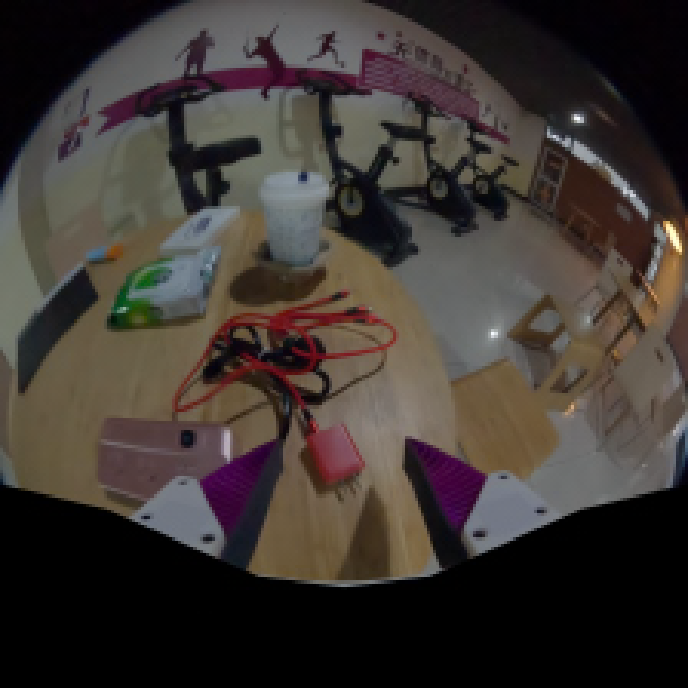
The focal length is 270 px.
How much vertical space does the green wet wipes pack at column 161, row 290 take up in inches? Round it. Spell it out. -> two inches
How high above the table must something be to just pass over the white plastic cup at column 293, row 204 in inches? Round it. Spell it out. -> six inches
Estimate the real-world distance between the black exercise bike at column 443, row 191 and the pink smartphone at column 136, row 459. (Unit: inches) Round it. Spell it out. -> one hundred twenty-one inches
